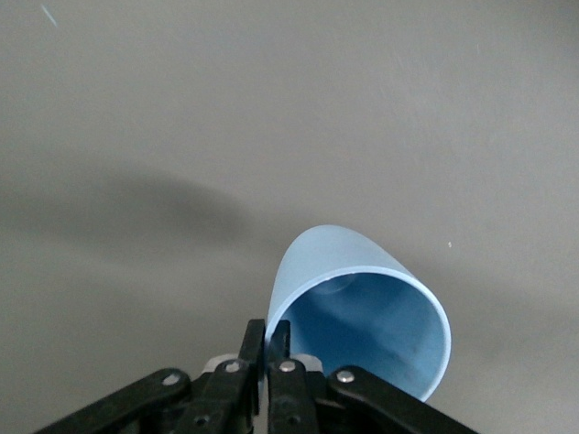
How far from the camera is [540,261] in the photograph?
436 millimetres

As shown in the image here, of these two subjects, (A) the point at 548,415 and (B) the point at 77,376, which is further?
(A) the point at 548,415

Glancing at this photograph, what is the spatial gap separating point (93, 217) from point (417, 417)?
0.31 metres

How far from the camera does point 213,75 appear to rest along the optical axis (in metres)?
0.30

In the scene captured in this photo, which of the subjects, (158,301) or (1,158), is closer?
(1,158)

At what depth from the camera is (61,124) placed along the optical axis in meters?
0.29

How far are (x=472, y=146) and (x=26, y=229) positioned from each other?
42.9 cm

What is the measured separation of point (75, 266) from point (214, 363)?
0.854ft

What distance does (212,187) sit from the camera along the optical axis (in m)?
0.33

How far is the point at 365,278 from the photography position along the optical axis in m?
0.24

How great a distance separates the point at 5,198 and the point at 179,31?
7.88 inches

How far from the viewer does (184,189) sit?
1.059 feet

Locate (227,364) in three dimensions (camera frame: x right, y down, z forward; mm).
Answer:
(-21, 51, 121)

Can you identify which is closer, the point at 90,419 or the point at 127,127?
the point at 90,419

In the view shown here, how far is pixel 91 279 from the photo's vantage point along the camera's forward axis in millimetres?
333

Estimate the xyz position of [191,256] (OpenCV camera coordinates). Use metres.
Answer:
(-0.096, 0.039, 0.345)

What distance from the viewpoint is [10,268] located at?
0.32 metres

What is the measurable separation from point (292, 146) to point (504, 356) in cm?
42.0

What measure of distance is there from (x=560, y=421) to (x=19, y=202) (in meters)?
0.79

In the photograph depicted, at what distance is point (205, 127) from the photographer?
0.31 meters

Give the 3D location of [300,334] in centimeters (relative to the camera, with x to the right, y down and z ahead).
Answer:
(0.7, 6.7, 20.2)

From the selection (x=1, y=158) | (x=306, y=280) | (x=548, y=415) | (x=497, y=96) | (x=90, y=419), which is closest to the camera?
(x=90, y=419)

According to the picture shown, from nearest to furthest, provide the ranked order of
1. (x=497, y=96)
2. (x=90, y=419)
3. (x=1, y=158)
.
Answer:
(x=90, y=419), (x=1, y=158), (x=497, y=96)
